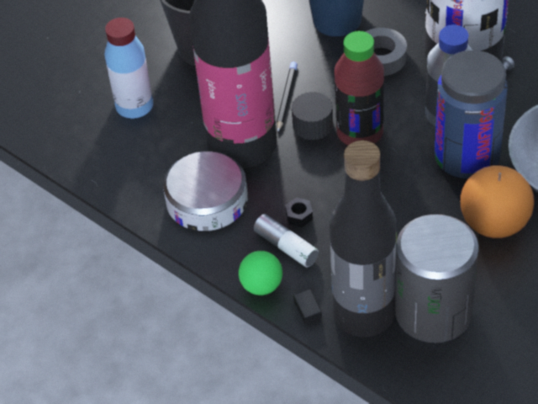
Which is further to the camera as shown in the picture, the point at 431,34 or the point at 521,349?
the point at 431,34

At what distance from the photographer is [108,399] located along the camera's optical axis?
2212mm

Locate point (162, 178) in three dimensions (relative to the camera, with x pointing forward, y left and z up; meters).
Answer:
(1.482, 0.113, 0.025)

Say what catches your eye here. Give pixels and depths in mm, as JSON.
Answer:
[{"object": "jar", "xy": [470, 113], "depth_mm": 1373}]

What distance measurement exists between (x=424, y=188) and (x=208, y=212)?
8.98 inches

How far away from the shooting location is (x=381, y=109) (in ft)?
4.81

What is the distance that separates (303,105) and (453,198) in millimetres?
192

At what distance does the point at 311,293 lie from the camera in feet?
4.46

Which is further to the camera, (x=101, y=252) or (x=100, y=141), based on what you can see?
(x=101, y=252)

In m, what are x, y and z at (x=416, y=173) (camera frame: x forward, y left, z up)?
(1.465, -0.155, 0.030)

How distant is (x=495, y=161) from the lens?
1.45 m

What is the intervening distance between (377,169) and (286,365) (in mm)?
1091

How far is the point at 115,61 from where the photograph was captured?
58.14 inches

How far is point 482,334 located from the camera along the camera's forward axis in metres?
1.33

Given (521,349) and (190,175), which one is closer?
(521,349)

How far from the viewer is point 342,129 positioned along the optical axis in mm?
1483

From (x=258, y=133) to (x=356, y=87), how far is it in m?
0.11

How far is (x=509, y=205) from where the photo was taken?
1.36 metres
